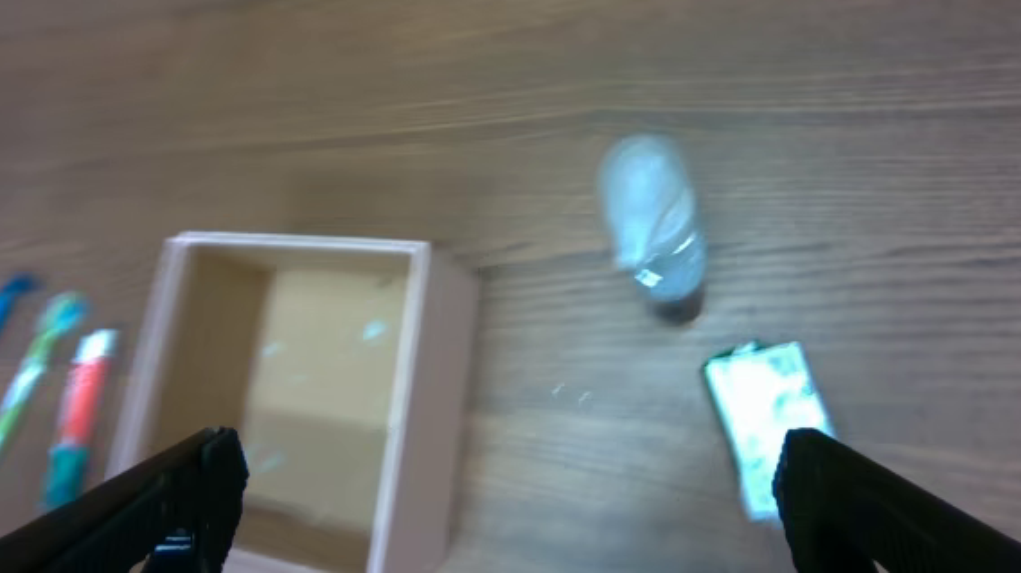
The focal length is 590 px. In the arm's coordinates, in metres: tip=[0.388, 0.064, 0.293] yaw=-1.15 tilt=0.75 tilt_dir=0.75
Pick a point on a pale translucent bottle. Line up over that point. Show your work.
Pale translucent bottle: at (648, 202)
Where the gripper would land: (637, 424)
Error right in the picture ≈ 0.020 m
Error up in the picture ≈ 0.092 m
Picture right, in the arm's axes = (cos(yaw), sin(yaw)) = (cos(-1.15), sin(-1.15)) = (0.408, -0.913)
Picture up, in the arm's axes = (-sin(yaw), cos(yaw)) = (0.913, 0.408)
Move = error right × picture right + error up × picture up = 0.020 × (0.408, -0.913) + 0.092 × (0.913, 0.408) = (0.092, 0.019) m
Goal = tip + move = (0.388, 0.064) + (0.092, 0.019) = (0.480, 0.083) m
Distance to move = √(0.092² + 0.019²) = 0.094 m
Lined up before moving (within 0.02 m)? 0.094 ≥ 0.02, so no
